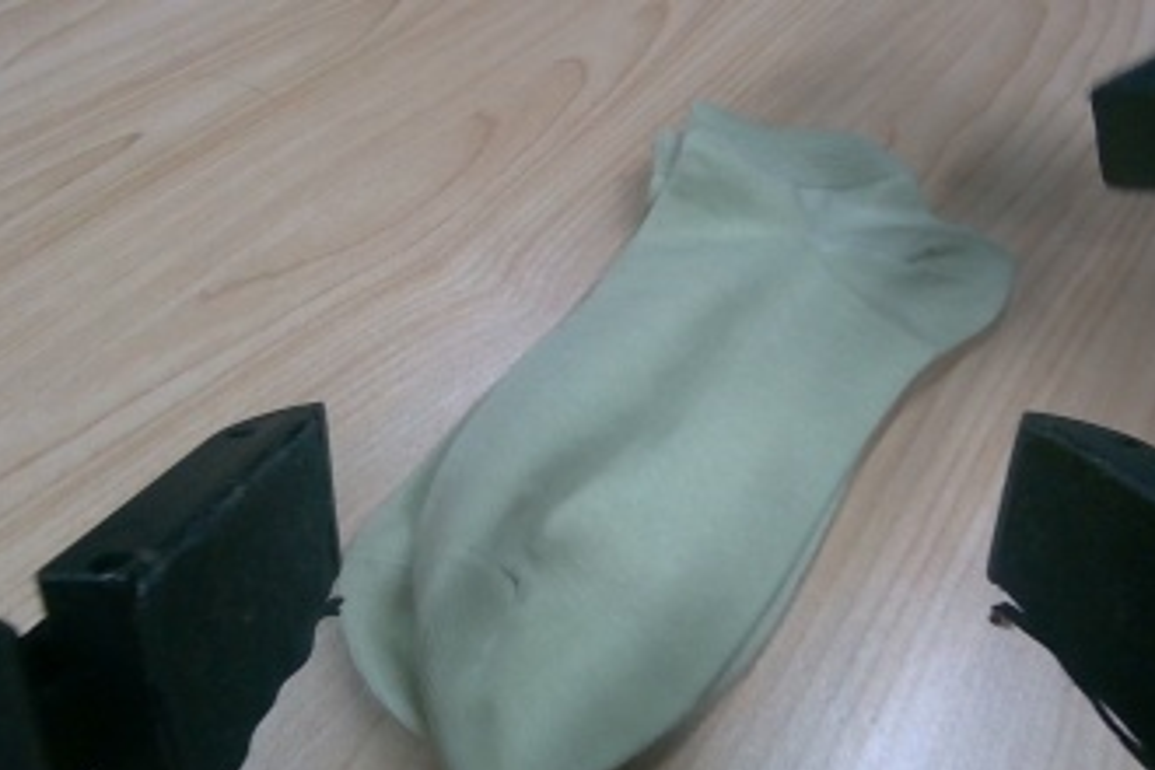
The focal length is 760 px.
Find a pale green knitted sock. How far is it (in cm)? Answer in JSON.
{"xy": [572, 568], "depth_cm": 14.2}
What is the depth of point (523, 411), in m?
0.146
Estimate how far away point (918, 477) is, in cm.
17.7
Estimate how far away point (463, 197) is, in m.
0.207
